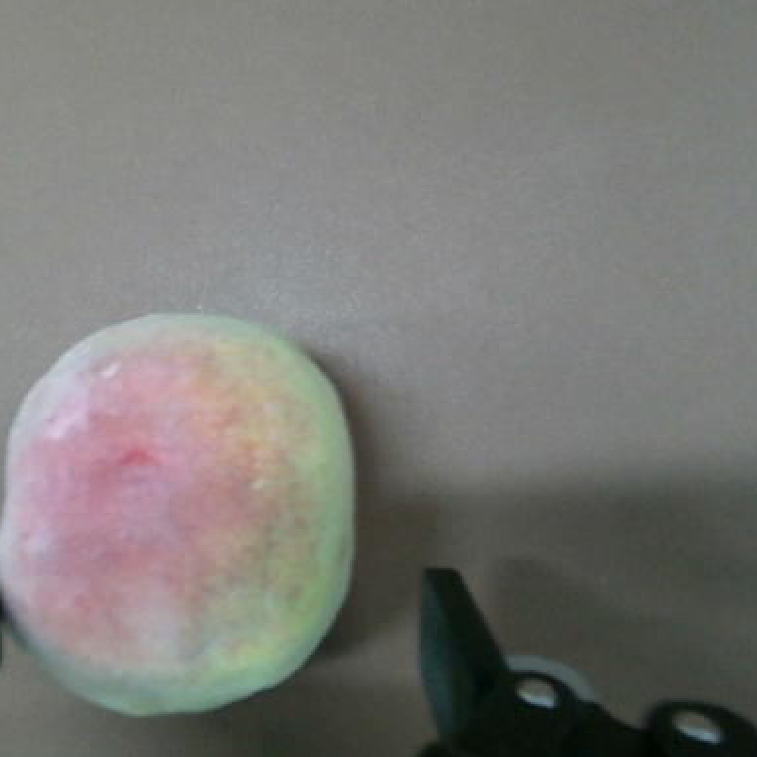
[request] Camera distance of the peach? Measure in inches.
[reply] That's 5.0 in.
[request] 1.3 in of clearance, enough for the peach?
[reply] No
